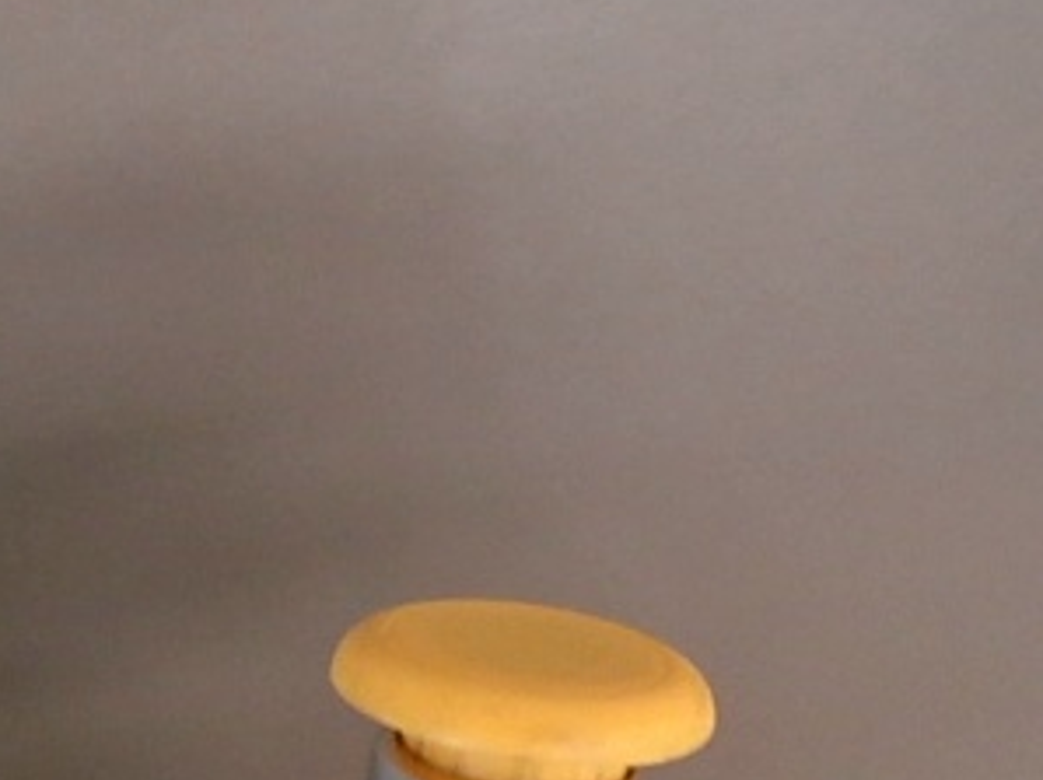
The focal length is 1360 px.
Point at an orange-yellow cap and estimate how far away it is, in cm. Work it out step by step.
Position in the image: (530, 701)
Opposite edges: (338, 651), (702, 742)
Size in pixels = √((702 − 338)² + (742 − 651)²) = 375 px
Physical size ≈ 3.9 cm
Distance = focal length × physical size / size in pixels = 1360 × 3.9 / 375 = 14.1 cm
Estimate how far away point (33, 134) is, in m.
0.407
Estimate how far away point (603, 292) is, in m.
0.436
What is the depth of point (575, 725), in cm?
13.5
